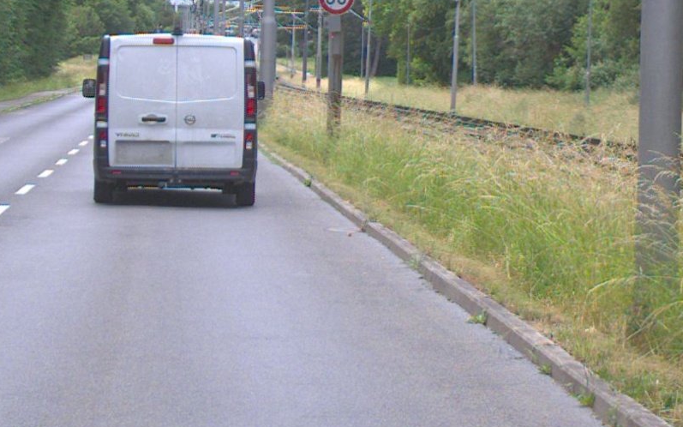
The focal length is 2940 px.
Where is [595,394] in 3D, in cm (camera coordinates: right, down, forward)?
(118, 84, 1383)

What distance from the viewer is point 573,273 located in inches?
757

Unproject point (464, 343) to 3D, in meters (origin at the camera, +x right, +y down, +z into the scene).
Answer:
(0.68, 0.71, 16.32)

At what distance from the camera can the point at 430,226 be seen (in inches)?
1062

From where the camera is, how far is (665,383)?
13032mm

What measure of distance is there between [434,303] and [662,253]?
3593mm

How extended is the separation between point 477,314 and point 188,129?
559 inches

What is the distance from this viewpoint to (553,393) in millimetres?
13812

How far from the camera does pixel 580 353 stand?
592 inches

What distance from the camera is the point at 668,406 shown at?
12.6 m

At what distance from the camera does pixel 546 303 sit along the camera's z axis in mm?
17615

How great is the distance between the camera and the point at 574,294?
19.1 meters

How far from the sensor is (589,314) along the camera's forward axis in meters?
18.1

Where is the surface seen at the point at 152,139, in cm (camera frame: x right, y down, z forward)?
(-207, -81, 3213)

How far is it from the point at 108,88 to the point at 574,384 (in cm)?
2216

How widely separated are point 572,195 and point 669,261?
4366mm
